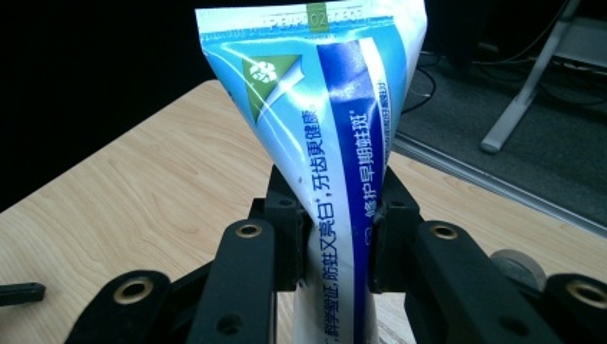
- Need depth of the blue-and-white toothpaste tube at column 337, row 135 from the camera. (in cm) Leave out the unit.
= 7.6
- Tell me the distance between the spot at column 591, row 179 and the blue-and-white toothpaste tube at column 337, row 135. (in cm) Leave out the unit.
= 144.4
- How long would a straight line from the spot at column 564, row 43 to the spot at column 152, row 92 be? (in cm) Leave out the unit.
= 142.0
